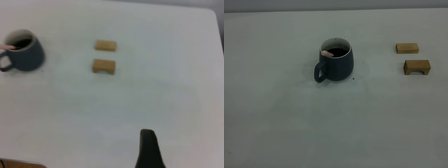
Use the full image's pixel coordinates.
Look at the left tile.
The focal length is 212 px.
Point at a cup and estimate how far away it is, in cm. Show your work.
Location: (25, 54)
Edges: (22, 29), (22, 71)
Size in the image = 71 - 29 = 42 px
Real size ≈ 11.2 cm
Depth = focal length × real size / size in the image = 212 × 11.2 / 42 = 56.5 cm
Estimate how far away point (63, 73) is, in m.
0.59
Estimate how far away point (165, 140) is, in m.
0.49
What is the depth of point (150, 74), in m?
0.59
